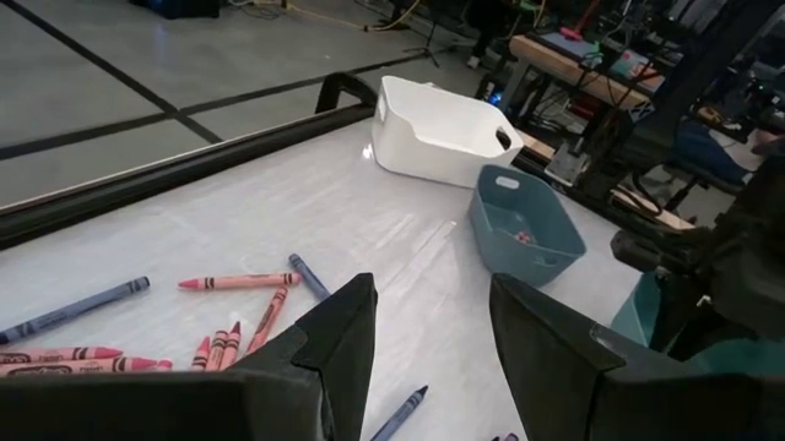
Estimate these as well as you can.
Q1. Tool tip moves 3 inches along its heading. Still short of the red crayon located at x=252, y=281 afterwards?
[a] No
[b] Yes
A1. [b] Yes

Q2. Before approaching the dark blue crayon located at x=50, y=320, how far must I move horizontally and vertically to be lined up?
[a] 8.8 inches right; 3.3 inches up
[b] 8.8 inches left; 3.3 inches up
[c] 8.8 inches right; 3.3 inches down
[d] 8.8 inches left; 3.3 inches down
A2. [d] 8.8 inches left; 3.3 inches down

Q3. How far forward must the end effector still travel before its fingertips draw even with the dark blue crayon located at x=50, y=320?
[a] 7.4 inches
[b] 4.3 inches
A3. [b] 4.3 inches

Q4. Looking at the image, is the red crayon located at x=252, y=281 situated on the gripper's left or right?
[a] right
[b] left
A4. [b] left

